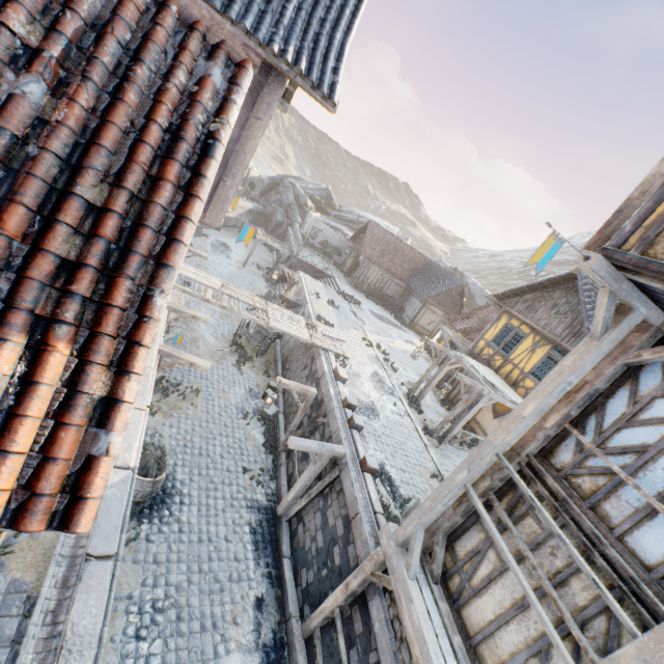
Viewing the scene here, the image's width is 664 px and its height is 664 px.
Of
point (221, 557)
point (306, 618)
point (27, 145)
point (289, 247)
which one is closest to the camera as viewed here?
point (27, 145)

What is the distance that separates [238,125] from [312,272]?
24.4 m

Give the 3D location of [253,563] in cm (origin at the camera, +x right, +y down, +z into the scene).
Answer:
(-211, 623, 892)

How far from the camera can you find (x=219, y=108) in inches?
110

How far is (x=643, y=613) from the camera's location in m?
3.86

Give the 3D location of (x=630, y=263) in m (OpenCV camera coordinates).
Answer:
(3.59, -0.83, 3.99)

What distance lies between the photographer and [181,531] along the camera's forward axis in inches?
341

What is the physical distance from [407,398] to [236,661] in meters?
11.3

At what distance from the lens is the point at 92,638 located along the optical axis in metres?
3.91

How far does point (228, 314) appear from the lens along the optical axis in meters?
20.3

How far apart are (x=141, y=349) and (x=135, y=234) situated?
80 centimetres

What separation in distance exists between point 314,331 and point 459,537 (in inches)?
426

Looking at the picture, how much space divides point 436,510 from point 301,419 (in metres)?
7.72

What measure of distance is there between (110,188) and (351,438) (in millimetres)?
9445

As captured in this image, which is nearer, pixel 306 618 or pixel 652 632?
pixel 652 632

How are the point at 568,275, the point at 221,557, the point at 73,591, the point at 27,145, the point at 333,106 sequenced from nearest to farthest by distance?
the point at 27,145 < the point at 73,591 < the point at 333,106 < the point at 221,557 < the point at 568,275

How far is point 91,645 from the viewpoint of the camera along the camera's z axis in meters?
3.86

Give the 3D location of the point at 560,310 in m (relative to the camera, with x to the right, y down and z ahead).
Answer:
(10.33, -0.96, 14.99)

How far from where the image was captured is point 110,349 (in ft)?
7.14

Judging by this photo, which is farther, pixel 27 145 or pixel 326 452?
pixel 326 452

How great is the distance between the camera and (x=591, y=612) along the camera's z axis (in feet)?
14.5

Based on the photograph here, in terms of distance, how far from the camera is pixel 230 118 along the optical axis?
2.81 metres
